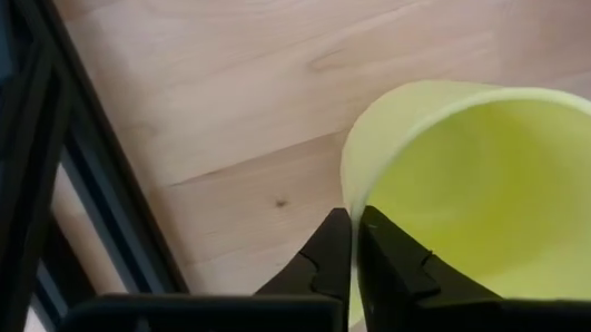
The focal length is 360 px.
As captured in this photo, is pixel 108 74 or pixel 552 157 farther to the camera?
pixel 108 74

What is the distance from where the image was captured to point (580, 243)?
0.117 m

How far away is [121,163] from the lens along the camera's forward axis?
0.193m

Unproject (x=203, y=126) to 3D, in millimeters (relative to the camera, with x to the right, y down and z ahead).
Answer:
(-48, -21, 191)

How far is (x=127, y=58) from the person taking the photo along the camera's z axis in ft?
0.598

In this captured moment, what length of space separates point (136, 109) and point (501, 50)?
0.185 metres

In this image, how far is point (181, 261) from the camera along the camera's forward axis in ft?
0.712

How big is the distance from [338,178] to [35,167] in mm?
134

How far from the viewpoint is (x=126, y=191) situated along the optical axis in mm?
193

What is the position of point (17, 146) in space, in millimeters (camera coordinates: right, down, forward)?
(-102, -7, 135)

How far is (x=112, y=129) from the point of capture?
192 mm

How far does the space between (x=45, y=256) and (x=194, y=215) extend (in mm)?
85

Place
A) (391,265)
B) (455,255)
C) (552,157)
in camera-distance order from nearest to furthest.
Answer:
(391,265) < (552,157) < (455,255)

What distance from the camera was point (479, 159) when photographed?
0.163m

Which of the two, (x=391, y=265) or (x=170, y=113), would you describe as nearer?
(x=391, y=265)

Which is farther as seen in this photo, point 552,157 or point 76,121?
point 76,121

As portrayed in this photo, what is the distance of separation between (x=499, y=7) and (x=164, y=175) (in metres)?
0.189

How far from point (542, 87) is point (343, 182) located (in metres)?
0.110

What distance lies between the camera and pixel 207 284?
22.1cm

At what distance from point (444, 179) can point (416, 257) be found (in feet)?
0.374

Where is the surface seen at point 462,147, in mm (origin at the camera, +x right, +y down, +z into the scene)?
(78, -9, 165)

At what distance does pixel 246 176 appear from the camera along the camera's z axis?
0.197 metres

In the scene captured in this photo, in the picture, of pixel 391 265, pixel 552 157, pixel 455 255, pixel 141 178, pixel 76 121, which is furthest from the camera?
pixel 141 178
